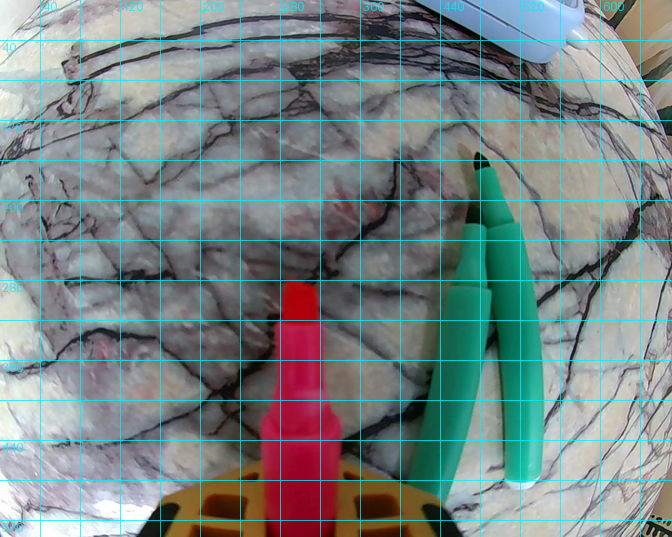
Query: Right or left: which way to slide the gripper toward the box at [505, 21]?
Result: right
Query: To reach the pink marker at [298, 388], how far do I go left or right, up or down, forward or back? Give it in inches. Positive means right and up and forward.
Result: (-0.1, 1.6, -0.6)
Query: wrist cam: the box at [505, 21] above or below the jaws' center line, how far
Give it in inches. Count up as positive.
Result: 5.1
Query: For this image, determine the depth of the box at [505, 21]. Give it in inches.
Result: 3.6
